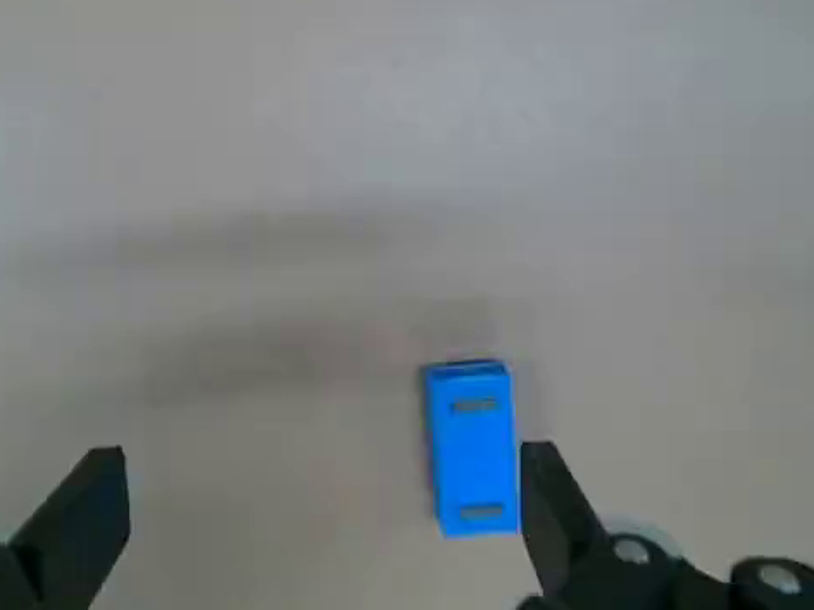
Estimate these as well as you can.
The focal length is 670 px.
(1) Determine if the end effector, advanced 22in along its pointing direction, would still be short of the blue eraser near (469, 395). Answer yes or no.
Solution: no
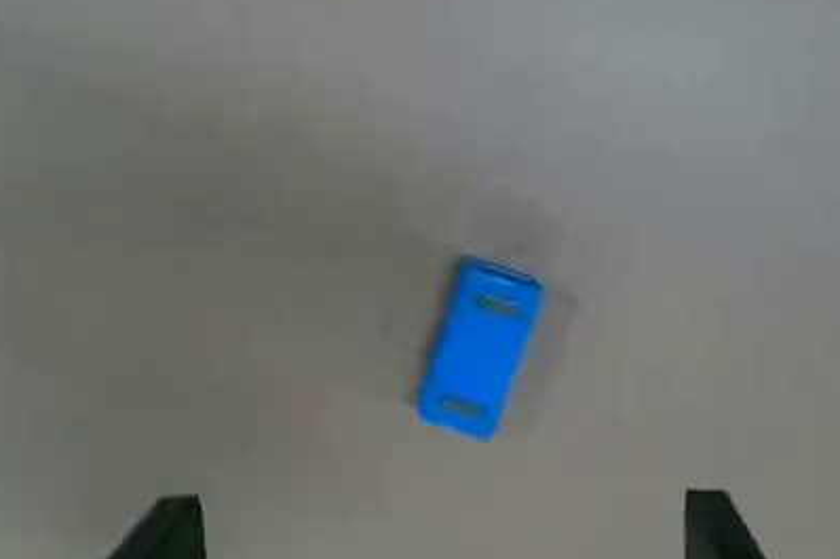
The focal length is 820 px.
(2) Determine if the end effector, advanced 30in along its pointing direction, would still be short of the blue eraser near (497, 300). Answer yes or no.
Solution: no
